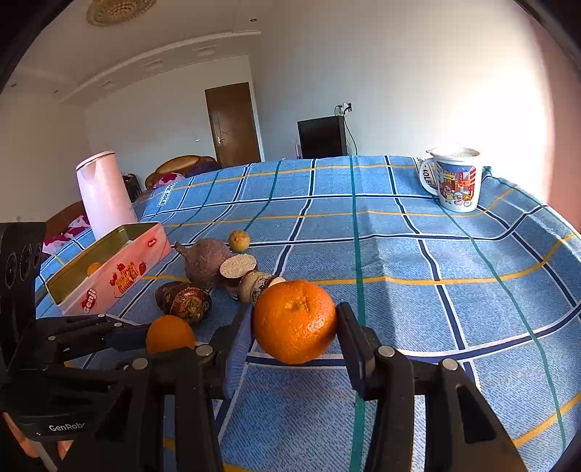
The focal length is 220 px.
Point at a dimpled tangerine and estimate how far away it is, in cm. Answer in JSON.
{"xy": [294, 321], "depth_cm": 10.0}
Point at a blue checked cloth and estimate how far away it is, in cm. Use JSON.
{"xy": [418, 254], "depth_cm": 20.7}
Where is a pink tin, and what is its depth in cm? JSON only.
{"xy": [109, 268], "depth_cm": 19.8}
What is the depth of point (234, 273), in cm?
18.1
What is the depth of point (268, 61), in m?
2.419
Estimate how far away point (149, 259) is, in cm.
26.0
